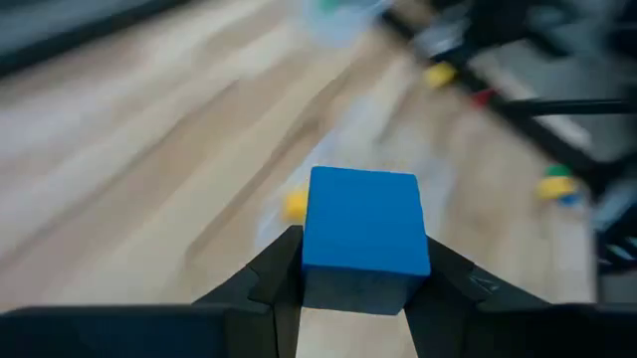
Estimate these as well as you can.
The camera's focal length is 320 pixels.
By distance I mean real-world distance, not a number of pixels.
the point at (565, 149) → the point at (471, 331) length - 74 centimeters
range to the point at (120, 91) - 33 centimeters
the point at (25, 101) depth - 29 centimeters
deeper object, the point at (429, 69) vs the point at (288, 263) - The point at (429, 69)
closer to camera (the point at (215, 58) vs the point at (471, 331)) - The point at (471, 331)
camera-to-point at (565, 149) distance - 63 centimeters
